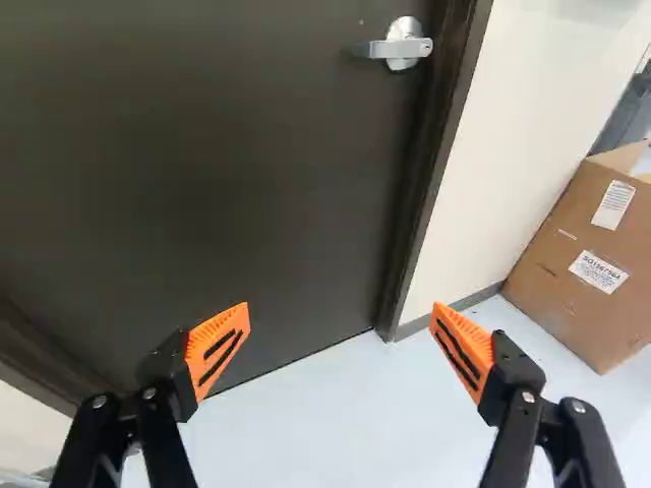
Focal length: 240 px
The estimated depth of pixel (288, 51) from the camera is 40 centimetres.
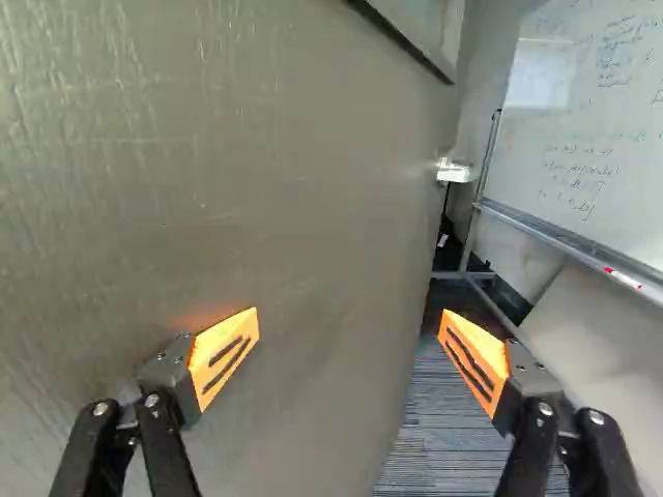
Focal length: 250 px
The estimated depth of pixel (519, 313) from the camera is 159 centimetres.
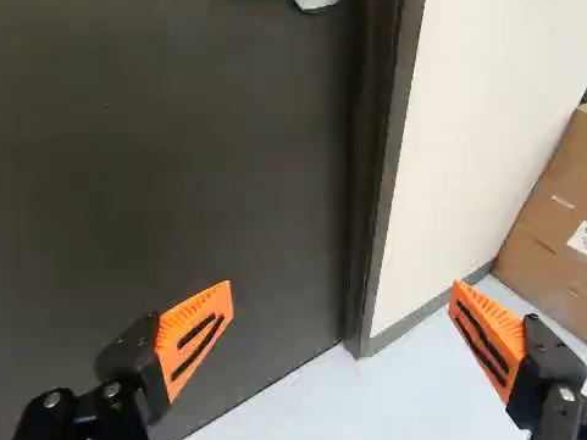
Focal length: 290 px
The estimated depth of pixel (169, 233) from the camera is 49 centimetres.
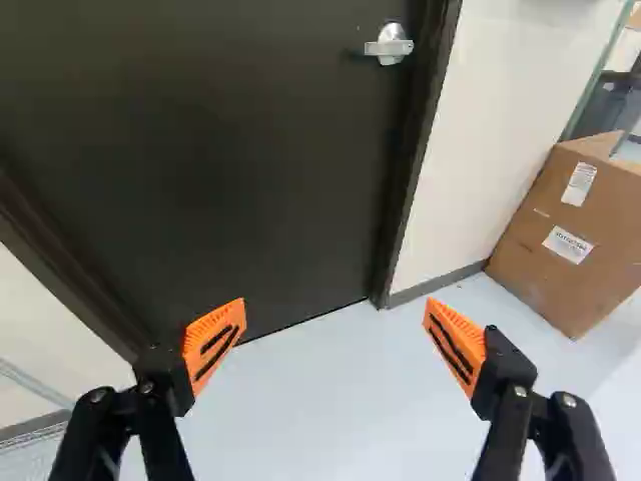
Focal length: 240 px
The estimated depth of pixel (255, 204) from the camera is 68 centimetres.
